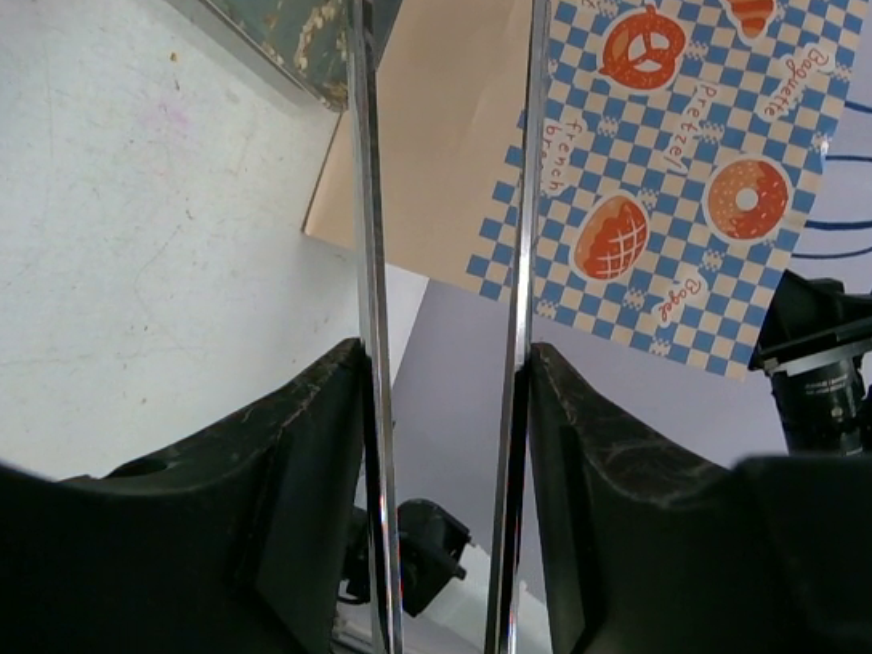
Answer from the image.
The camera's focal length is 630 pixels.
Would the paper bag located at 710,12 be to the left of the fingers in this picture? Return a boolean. false
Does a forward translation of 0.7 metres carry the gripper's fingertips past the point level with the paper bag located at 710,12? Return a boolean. true
